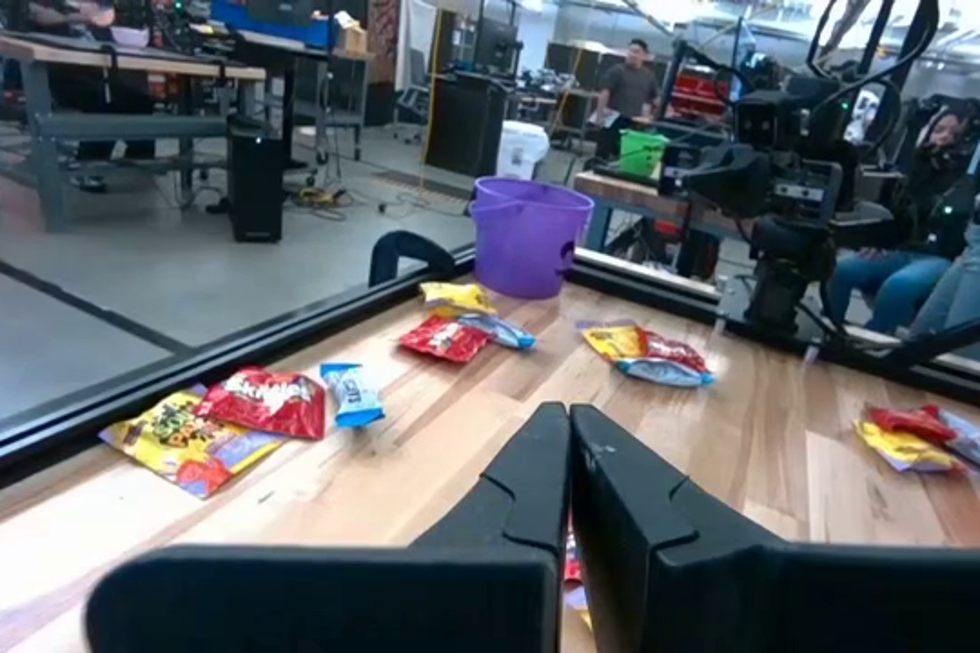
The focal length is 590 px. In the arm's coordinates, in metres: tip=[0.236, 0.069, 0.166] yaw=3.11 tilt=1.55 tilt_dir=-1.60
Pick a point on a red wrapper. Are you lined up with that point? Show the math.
Red wrapper: at (264, 399)
Spot straight below the gripper: below the image
Offset right in the image ≈ -0.159 m
Offset up in the image ≈ 0.254 m
Image right, in the arm's axes = (cos(yaw), sin(yaw)) = (cos(3.11), sin(3.11)) = (-1.000, 0.032)
Image up, in the arm's axes = (-sin(yaw), cos(yaw)) = (-0.032, -1.000)
Move = offset right · image right + offset up · image up = -0.159 · (-1.000, 0.032) + 0.254 · (-0.032, -1.000) = (0.151, -0.259) m
New position = tip + move = (0.236, 0.069) + (0.151, -0.259) = (0.387, -0.190) m
Distance to move = √(0.151² + (-0.259)²) = 0.300 m
Lined up (within 0.02 m)? 0.300 ≥ 0.02, so no
